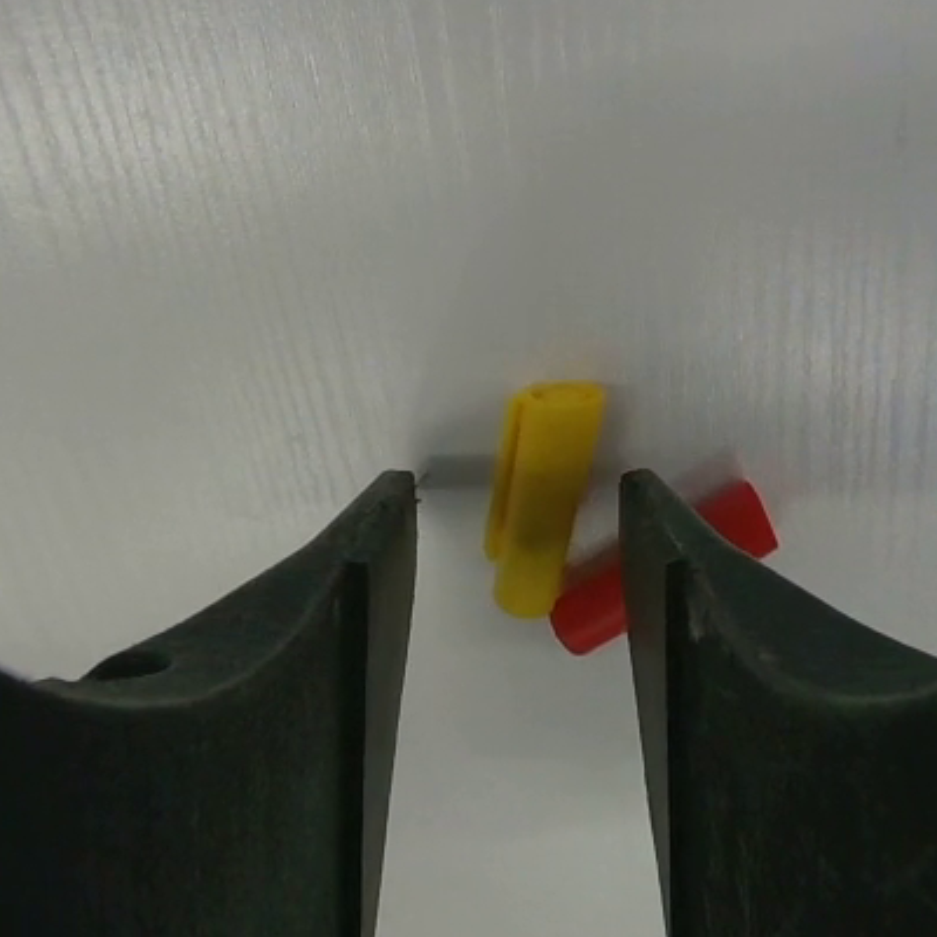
Relative to the red cap located at (589, 614), the gripper is on the left.
In image terms, the vertical direction the yellow cap located at (551, 420) must move to reach the red cap located at (589, 614) is down.
